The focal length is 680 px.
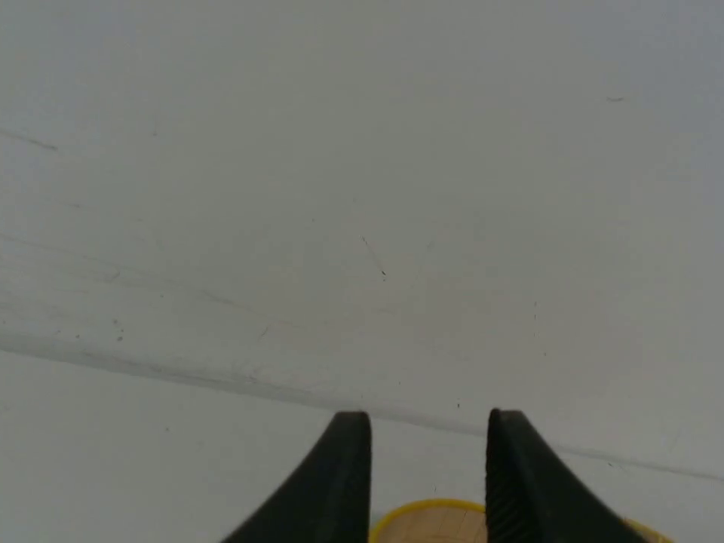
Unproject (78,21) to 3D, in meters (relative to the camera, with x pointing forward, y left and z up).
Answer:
(0.641, 0.256, 0.227)

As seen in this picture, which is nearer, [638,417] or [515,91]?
[515,91]

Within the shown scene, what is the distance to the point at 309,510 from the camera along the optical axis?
0.273ft

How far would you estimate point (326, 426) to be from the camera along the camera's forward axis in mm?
771

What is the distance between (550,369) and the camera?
0.849m

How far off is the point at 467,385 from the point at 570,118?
0.342m

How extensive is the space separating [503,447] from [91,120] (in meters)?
0.666

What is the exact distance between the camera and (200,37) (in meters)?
0.657

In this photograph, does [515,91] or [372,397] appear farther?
[372,397]

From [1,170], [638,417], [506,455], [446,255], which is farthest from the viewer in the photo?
[638,417]

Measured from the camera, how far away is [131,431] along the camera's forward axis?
650 mm

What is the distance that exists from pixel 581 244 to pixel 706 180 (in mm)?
161

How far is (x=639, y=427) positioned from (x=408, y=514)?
478 millimetres

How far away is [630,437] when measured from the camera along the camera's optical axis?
90.6 cm

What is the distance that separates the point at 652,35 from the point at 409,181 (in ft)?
0.966

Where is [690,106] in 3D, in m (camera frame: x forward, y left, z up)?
(0.735, -0.361, 0.182)

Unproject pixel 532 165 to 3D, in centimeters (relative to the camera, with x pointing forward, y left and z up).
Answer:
(74.3, -18.8, 11.7)

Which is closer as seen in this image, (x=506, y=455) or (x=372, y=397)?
(x=506, y=455)

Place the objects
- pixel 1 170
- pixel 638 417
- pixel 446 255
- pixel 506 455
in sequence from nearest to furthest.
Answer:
pixel 506 455
pixel 1 170
pixel 446 255
pixel 638 417

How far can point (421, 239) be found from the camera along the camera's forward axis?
2.505 feet

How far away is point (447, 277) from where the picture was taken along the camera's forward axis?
2.575ft

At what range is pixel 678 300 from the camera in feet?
2.721

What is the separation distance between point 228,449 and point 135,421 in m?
0.092
